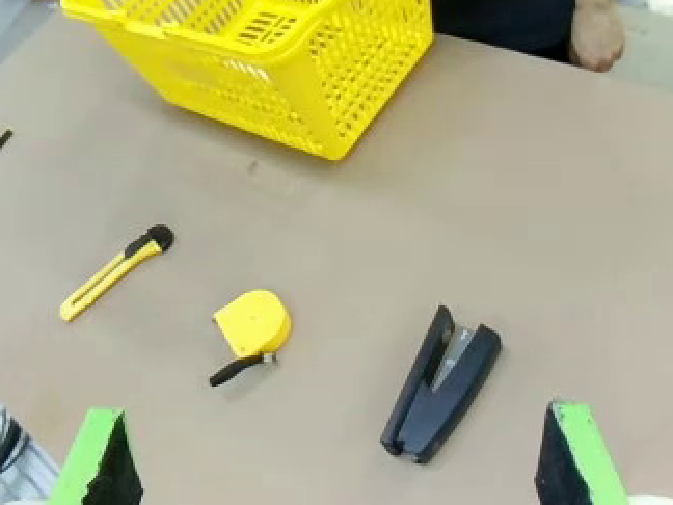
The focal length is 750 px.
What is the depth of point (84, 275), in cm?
77.8
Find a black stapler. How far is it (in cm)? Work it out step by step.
Position in the image: (455, 358)
Edges: (407, 375), (470, 404)
Size in the image = √((470 - 407)² + (404 - 375)²) = 69 px
Physical size ≈ 5.1 cm
Distance = focal length × physical size / size in the image = 750 × 5.1 / 69 = 55.4 cm
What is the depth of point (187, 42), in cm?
64.3
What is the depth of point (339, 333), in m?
0.63
